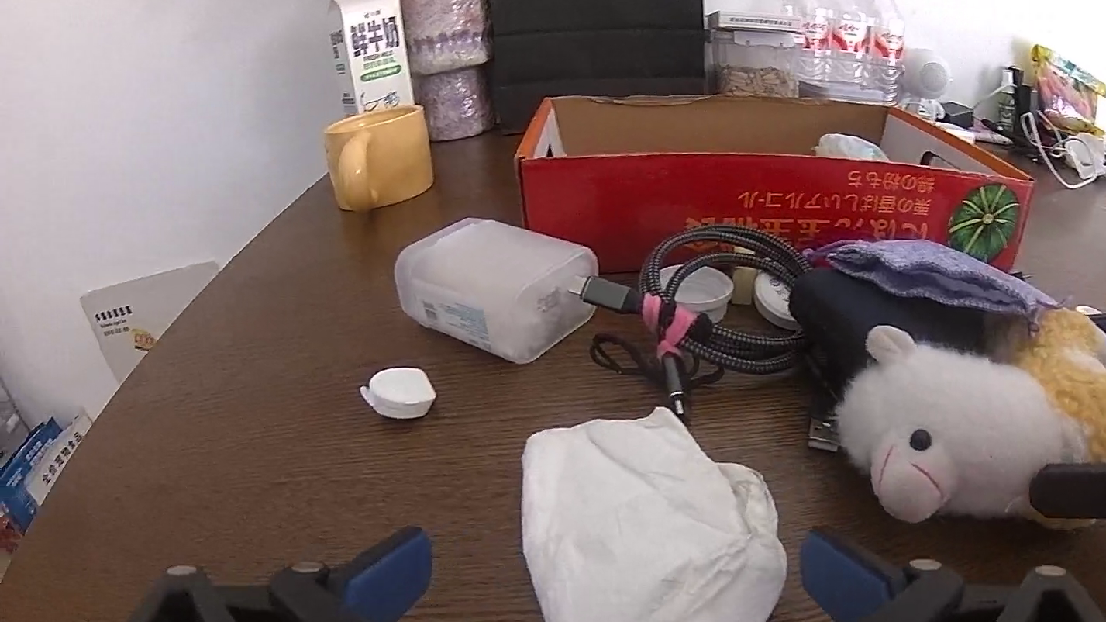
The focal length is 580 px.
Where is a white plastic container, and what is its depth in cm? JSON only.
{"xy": [480, 282], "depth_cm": 24.6}
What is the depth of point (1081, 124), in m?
0.697
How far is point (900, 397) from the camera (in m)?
0.162
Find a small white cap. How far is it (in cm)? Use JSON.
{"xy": [402, 394], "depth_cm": 22.5}
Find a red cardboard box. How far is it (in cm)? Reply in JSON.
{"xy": [613, 177], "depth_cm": 28.6}
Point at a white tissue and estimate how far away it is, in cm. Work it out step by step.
Pixel: (656, 558)
Edge pixels: (532, 576), (777, 530)
Size in pixels = sqrt((777 - 532)^2 + (576 - 530)^2) = 249 px
True size: about 7.3 cm
Distance from the camera = focal length * true size / size in pixels = 580 * 7.3 / 249 = 17.0 cm
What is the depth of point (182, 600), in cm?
7.1
